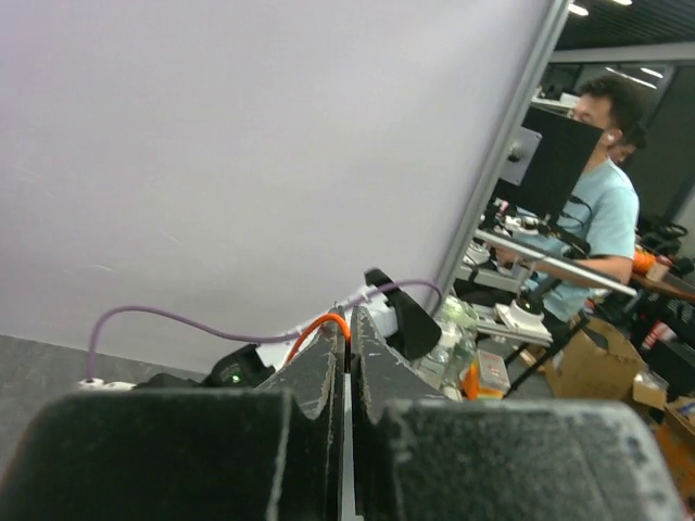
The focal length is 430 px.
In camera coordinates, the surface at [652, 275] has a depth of 291 centimetres.
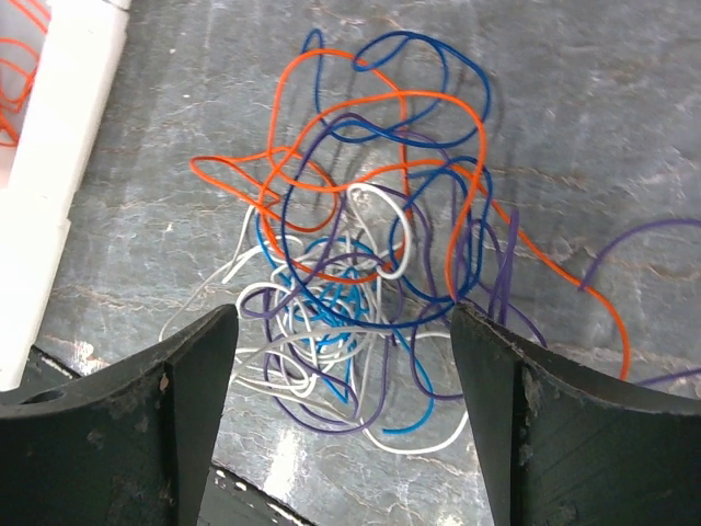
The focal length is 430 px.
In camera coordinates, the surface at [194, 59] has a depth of 23 centimetres.
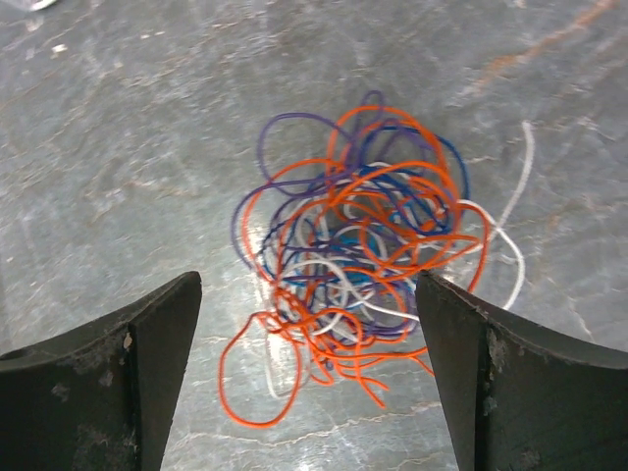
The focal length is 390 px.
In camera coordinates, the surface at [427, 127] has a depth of 21 centimetres.
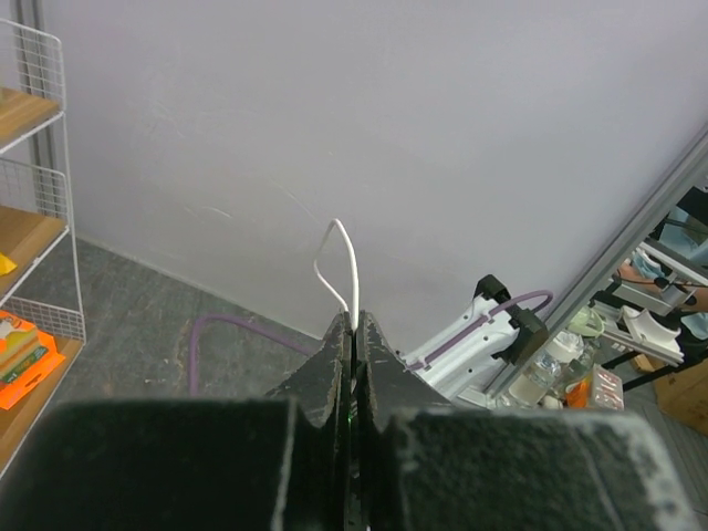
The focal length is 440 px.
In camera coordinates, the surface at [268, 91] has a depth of 69 centimetres.
